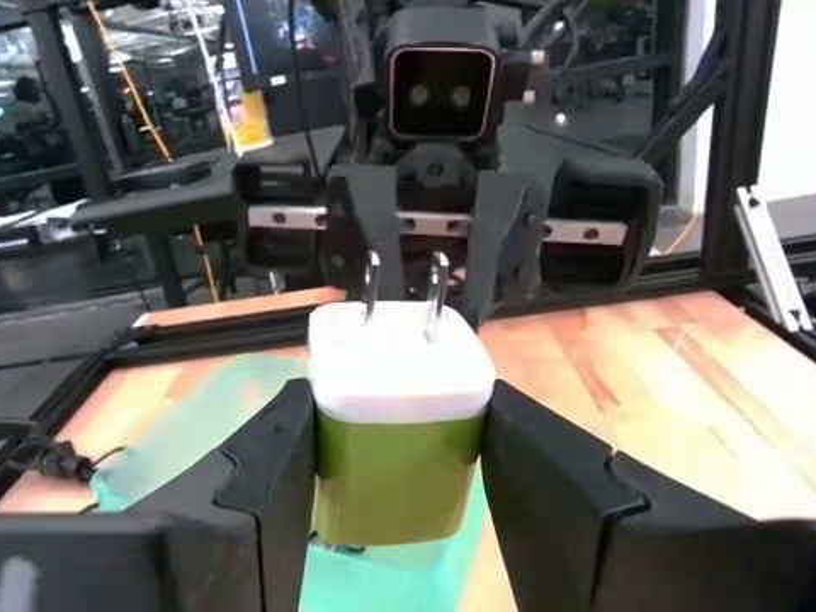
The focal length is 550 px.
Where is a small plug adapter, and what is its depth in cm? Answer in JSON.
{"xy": [400, 417], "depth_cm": 9.2}
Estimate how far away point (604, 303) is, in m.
0.622
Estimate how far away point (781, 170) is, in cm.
283.2
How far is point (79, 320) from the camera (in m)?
3.265
